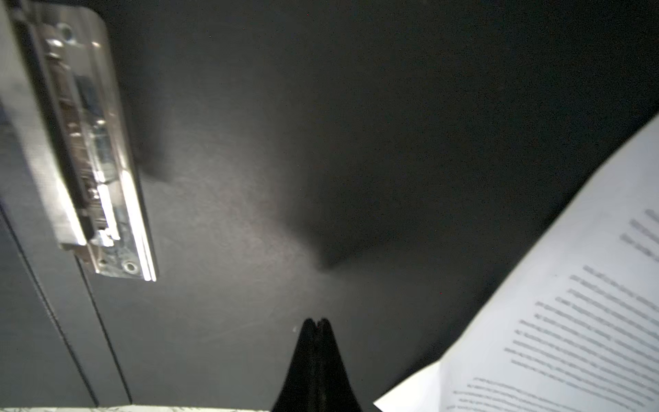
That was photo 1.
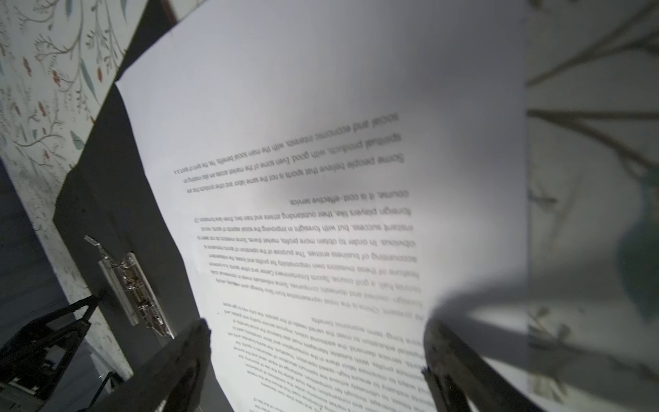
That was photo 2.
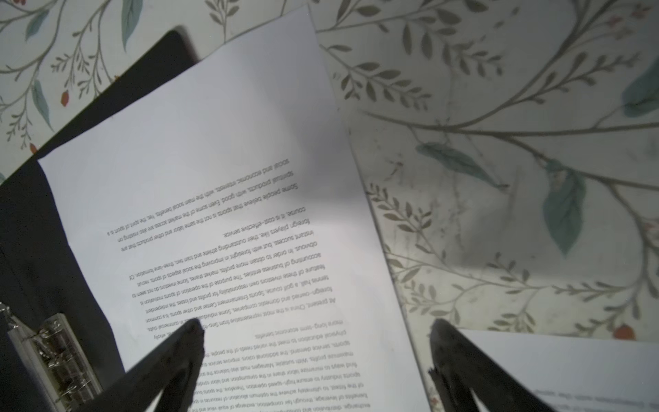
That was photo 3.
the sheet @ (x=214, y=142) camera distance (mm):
134
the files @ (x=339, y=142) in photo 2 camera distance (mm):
92
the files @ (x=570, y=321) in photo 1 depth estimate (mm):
128
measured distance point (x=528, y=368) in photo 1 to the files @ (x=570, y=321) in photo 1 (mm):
39
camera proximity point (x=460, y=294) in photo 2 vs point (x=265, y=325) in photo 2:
point (x=460, y=294) in photo 2
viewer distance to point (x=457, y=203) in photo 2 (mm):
77
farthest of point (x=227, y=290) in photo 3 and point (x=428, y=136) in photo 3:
point (x=227, y=290) in photo 3
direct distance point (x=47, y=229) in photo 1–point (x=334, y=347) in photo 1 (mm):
131
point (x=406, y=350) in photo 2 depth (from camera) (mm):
105
